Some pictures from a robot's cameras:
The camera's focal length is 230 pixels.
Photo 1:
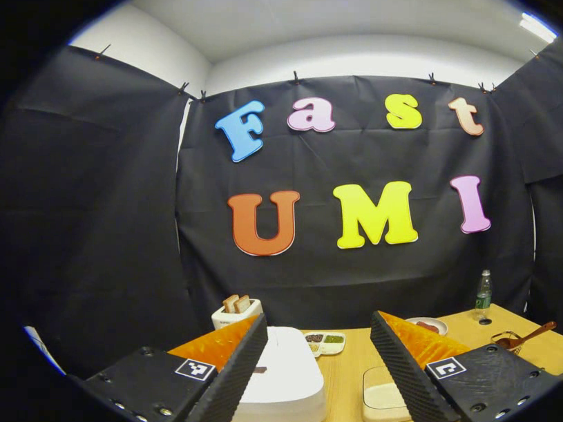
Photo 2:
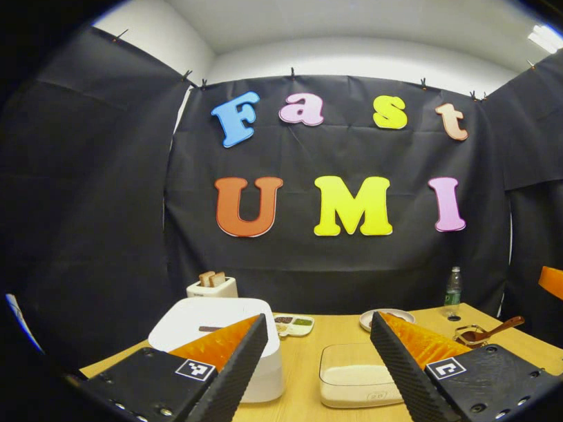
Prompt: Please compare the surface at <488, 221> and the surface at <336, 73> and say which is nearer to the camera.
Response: surface at <488, 221>

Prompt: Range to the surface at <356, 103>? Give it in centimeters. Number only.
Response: 96.5

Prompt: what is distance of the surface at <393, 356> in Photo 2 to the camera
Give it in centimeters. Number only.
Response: 8.0

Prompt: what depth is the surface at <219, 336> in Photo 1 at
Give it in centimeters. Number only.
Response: 10.6

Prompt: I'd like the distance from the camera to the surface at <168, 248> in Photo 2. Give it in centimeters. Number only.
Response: 94.6

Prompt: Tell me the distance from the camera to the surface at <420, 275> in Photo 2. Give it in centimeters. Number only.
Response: 78.6

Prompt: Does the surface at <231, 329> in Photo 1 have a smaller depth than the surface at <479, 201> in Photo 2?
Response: Yes.

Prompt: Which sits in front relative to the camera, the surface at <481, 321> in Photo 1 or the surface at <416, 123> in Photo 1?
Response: surface at <481, 321> in Photo 1

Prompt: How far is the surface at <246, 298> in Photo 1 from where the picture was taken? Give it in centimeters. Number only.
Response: 70.9

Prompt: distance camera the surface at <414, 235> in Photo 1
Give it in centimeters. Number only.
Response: 77.6

